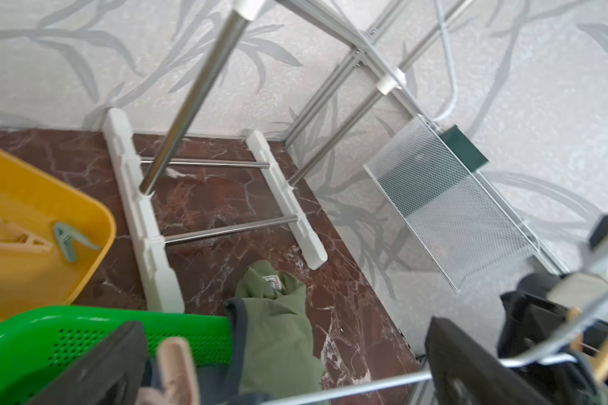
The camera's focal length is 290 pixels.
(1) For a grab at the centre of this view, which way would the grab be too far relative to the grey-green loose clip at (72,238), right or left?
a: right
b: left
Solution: a
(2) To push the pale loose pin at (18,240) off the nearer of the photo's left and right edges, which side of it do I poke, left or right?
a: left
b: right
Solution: b
